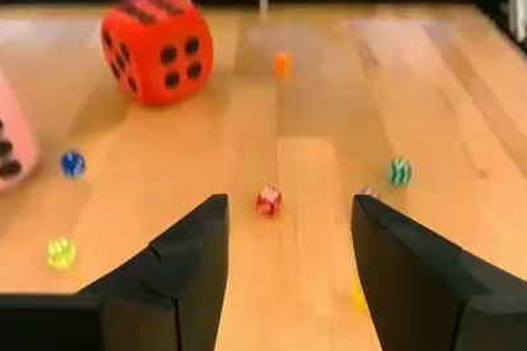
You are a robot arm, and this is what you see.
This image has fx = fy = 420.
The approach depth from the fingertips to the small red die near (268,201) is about sixteen centimetres.
